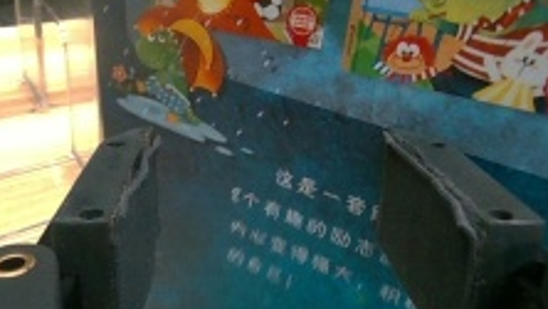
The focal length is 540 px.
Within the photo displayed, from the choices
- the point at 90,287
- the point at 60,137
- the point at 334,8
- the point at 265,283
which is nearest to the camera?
the point at 90,287

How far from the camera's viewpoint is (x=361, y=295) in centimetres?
14.3

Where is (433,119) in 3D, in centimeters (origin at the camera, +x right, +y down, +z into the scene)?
(3.3, -0.7, 11.5)

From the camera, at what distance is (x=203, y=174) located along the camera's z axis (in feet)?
0.507

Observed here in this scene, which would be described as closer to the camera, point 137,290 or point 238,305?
point 137,290

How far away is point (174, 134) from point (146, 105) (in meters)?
0.012

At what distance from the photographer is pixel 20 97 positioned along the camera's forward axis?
13.16 inches

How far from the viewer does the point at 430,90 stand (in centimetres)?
11.6

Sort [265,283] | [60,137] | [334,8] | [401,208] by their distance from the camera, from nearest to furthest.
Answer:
[401,208], [334,8], [265,283], [60,137]

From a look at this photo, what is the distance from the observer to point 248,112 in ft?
0.460

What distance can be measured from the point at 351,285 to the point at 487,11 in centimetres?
7.5

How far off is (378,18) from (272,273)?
0.077m

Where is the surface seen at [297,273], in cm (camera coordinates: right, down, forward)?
(0.6, 3.3, 15.1)

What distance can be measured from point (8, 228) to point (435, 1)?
222mm

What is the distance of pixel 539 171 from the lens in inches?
4.42

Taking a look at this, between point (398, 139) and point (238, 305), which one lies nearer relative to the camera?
point (398, 139)

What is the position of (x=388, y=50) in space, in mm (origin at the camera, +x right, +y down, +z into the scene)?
(24, -22, 118)

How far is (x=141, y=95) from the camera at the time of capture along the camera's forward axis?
0.155m

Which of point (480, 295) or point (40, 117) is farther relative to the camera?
point (40, 117)

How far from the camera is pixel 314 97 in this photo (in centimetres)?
13.0

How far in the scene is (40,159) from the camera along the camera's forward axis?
0.293 meters

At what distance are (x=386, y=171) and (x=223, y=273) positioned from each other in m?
0.082

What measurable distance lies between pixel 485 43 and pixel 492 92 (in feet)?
0.033
